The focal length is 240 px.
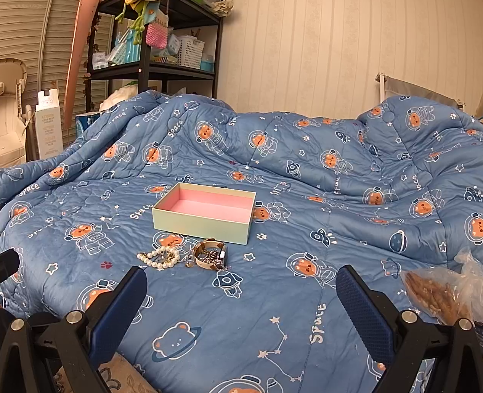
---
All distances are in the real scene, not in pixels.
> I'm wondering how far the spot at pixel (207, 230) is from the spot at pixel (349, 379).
Between the spot at pixel (349, 379) and the spot at pixel (207, 230), the distance is 358 mm.
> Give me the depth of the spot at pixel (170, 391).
The scene depth at the spot at pixel (170, 391) is 187 mm.
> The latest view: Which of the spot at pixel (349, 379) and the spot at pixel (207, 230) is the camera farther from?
Out of the spot at pixel (349, 379) and the spot at pixel (207, 230), the one further from the camera is the spot at pixel (207, 230).
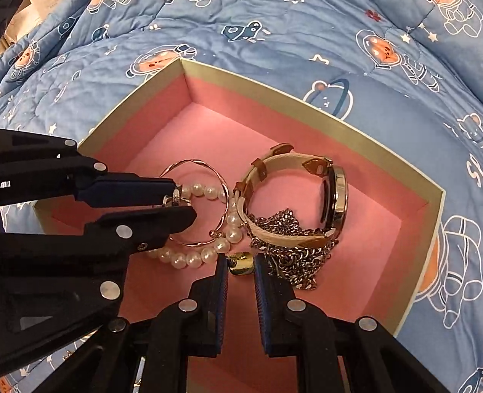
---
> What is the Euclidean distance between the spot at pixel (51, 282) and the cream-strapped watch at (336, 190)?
Measured in 3D, the distance from the spot at pixel (51, 282) to the cream-strapped watch at (336, 190) is 123 mm.
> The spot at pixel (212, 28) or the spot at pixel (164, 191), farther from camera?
As for the spot at pixel (212, 28) and the spot at pixel (164, 191), the farther away is the spot at pixel (212, 28).
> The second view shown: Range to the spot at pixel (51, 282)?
The z-distance from the camera to the spot at pixel (51, 282) is 51 mm.
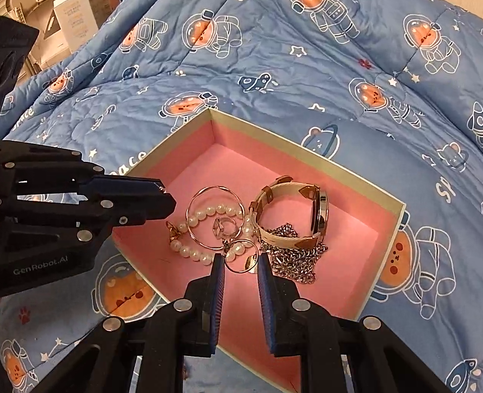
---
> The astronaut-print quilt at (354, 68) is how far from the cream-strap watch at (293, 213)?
Measured point to point, the cream-strap watch at (293, 213) and the astronaut-print quilt at (354, 68) are 273 mm apart.
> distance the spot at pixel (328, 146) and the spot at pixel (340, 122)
The 3D distance between the spot at pixel (328, 146) and the spot at pixel (340, 122) comes to 40 mm.
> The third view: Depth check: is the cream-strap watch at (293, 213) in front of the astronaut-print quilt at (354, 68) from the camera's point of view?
Yes
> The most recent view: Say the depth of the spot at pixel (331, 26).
The estimated depth of the spot at pixel (331, 26) from the camera is 281 mm.
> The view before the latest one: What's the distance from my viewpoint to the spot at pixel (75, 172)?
The z-distance from the camera to the spot at pixel (75, 172) is 95 mm.
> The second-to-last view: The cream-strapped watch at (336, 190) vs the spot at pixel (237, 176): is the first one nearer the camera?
Yes
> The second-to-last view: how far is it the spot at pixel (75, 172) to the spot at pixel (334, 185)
The direct distance between the spot at pixel (75, 172) and the spot at pixel (334, 185) works out to 131 mm.
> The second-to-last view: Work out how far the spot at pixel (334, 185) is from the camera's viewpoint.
From the look of it, the spot at pixel (334, 185) is 111 mm from the camera.
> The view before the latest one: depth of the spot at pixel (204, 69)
The spot at pixel (204, 69) appears at a camera distance of 145 mm.
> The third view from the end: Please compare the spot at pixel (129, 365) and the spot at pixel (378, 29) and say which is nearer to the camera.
Looking at the spot at pixel (129, 365) and the spot at pixel (378, 29), the camera sits closer to the spot at pixel (129, 365).
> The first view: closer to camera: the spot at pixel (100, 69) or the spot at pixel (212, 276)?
In the comparison between the spot at pixel (100, 69) and the spot at pixel (212, 276), the closer to the camera is the spot at pixel (212, 276).
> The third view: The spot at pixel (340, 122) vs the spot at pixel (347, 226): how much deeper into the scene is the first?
The spot at pixel (340, 122) is more remote from the camera than the spot at pixel (347, 226) by 43 mm.
